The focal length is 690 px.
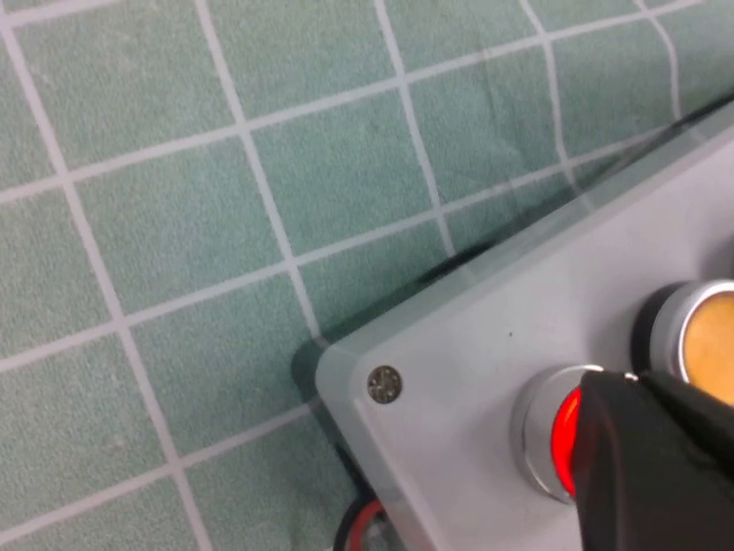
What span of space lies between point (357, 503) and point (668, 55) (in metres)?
0.16

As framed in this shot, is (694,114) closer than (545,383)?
No

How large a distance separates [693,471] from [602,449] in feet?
0.04

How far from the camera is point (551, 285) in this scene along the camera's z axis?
0.13 metres

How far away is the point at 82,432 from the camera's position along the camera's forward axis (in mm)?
171

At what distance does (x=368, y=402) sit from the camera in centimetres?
12.5

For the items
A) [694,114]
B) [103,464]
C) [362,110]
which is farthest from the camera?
[694,114]

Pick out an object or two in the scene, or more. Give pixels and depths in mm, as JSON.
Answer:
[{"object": "glowing button", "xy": [562, 442], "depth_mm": 125}, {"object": "grey box", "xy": [459, 413], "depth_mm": 128}]

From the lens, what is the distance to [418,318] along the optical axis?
0.430ft

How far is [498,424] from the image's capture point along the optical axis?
0.427 ft

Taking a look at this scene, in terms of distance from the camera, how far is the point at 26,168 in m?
0.17

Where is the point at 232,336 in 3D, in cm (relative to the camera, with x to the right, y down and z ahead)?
(-3.3, 1.4, 18.1)

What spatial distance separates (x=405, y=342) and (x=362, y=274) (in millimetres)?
65

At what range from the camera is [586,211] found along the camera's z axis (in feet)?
0.47

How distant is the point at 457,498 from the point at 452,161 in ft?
0.34

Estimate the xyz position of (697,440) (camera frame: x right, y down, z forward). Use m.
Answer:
(0.045, 0.021, 0.094)

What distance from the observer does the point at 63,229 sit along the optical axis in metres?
0.17

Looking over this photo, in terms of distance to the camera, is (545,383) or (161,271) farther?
(161,271)
